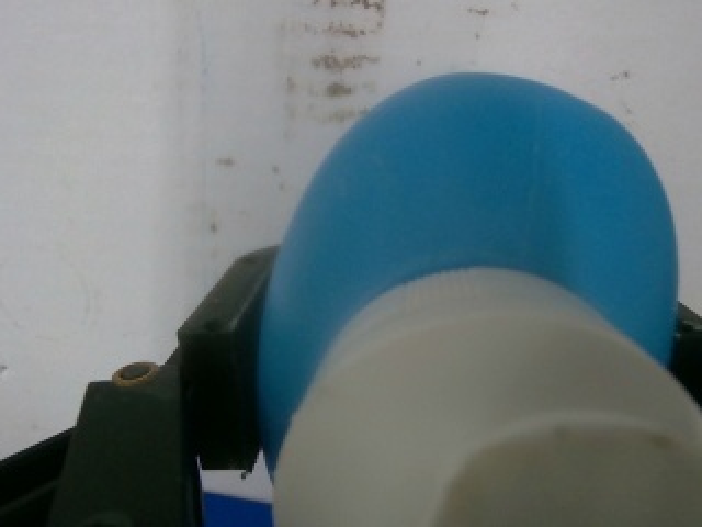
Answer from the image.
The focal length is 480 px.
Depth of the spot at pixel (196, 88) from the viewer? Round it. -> 21 cm.
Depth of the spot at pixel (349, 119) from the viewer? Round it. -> 21 cm.
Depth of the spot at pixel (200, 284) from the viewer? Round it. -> 24 cm.
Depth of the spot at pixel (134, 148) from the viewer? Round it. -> 22 cm.
